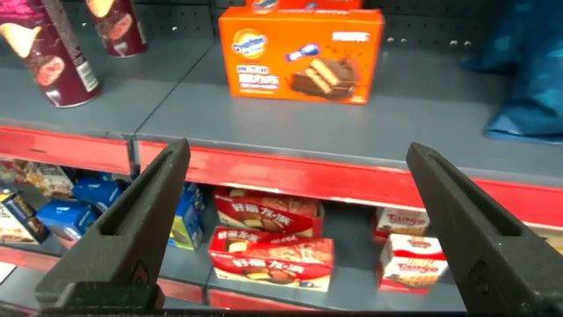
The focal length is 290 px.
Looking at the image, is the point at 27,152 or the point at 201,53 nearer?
the point at 27,152

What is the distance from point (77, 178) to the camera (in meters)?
0.74

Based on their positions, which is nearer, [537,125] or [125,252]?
[125,252]

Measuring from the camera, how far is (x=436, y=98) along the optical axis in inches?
15.04

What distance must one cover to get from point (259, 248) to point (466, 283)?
18.67 inches

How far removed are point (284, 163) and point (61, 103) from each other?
0.30 m

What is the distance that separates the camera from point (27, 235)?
0.66m

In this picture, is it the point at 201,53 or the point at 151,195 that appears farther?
the point at 201,53

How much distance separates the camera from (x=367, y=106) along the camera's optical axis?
368mm

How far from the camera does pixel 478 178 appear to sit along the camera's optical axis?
0.921 ft

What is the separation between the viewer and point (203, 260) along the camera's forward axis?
63.3 centimetres

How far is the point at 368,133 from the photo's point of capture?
1.073 feet

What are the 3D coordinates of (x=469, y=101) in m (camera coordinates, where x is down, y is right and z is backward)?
(-0.068, 0.244, -0.373)

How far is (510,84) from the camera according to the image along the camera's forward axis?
0.40m

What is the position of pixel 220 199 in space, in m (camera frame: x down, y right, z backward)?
(0.099, -0.133, -0.640)

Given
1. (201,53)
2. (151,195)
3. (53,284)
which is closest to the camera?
(53,284)

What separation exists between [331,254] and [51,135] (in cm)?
45.1

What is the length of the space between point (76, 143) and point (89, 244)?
13.11 inches

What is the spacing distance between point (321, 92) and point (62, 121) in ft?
1.06

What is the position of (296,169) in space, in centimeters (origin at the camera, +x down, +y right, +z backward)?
(1.5, 1.7, -30.1)

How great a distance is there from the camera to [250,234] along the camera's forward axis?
1.815ft

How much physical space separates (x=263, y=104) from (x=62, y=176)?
2.065ft

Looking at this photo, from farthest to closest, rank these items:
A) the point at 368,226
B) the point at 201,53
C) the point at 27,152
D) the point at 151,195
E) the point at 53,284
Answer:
the point at 368,226 > the point at 201,53 > the point at 27,152 > the point at 151,195 > the point at 53,284
